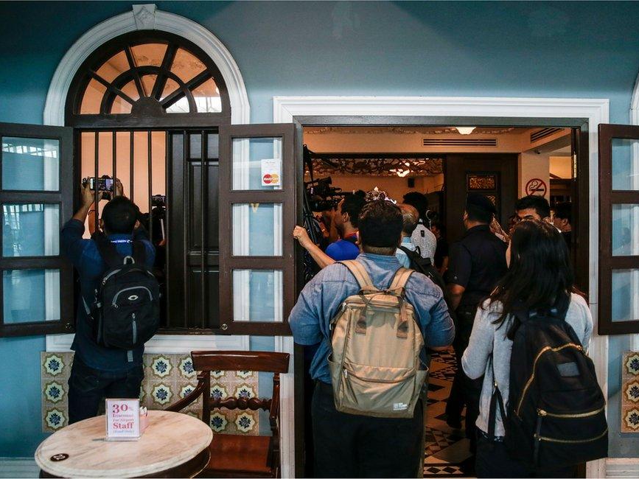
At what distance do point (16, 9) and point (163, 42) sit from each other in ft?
3.11

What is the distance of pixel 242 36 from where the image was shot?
3.06 metres

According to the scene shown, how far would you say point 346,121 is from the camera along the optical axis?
3.02 meters

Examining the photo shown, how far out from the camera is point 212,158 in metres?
3.28

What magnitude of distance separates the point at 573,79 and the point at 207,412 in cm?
298

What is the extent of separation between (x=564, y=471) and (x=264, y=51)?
2658 mm

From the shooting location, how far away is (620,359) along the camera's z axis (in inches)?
124

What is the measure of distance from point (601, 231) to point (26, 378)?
3646 millimetres

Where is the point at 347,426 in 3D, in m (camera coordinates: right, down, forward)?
(0.11, 0.75, 2.00)

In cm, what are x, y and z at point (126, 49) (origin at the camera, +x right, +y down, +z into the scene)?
(-122, -120, 312)

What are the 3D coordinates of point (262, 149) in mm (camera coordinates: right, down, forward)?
(-353, -554, 3038)

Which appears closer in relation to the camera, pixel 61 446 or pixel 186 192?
pixel 61 446

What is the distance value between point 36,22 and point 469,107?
109 inches

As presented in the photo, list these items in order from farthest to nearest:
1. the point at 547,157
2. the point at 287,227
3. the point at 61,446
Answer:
the point at 547,157
the point at 287,227
the point at 61,446

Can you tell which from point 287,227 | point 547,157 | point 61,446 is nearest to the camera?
point 61,446

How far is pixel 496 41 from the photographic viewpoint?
3096 mm

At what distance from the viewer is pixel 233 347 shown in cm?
307

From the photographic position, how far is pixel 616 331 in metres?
3.03

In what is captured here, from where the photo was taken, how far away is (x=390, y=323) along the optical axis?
1907mm

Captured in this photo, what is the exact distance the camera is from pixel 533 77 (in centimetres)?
311

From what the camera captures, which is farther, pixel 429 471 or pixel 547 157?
pixel 547 157

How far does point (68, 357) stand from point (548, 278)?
9.12 feet
